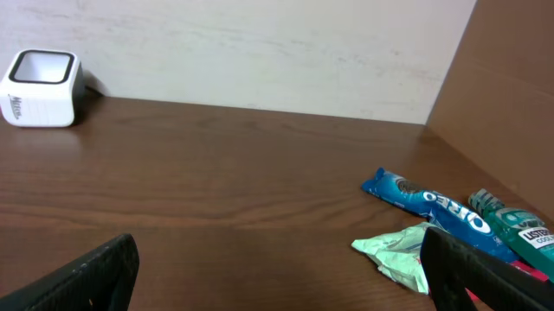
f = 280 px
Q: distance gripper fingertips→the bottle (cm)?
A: approx. 41.2 centimetres
